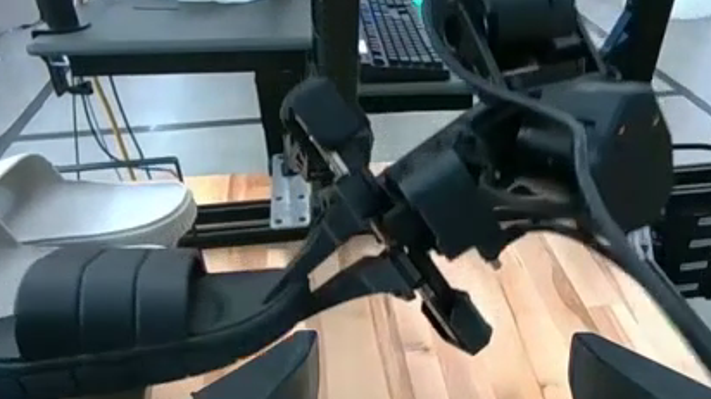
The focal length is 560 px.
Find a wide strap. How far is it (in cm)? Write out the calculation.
Position in the image: (104, 296)
Edge pixels: (16, 303), (188, 303)
Span in pixels = 188 - 16 = 172 px
Real span ~ 8.8 cm
Distance = focal length * real span / span in pixels = 560 * 8.8 / 172 = 28.7 cm
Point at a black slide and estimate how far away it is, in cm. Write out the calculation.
Position in the image: (132, 322)
Edge pixels: (60, 250), (79, 394)
Span in pixels = sqrt((79 - 60)**2 + (394 - 250)**2) = 145 px
Real span ~ 8.1 cm
Distance = focal length * real span / span in pixels = 560 * 8.1 / 145 = 31.3 cm
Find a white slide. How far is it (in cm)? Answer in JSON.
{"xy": [57, 211], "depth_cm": 47.0}
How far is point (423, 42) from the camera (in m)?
1.048
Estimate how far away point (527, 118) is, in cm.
29.9
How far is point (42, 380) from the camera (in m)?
0.300
